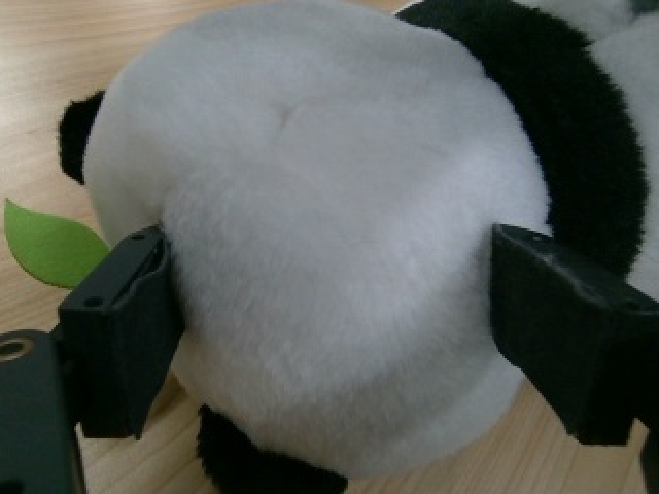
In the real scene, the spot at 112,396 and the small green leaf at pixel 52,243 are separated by 12.6cm, point to point.
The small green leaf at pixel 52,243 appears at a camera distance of 16.3cm.
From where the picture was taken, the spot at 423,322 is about 8.3cm away.
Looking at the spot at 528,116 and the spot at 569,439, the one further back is the spot at 569,439.
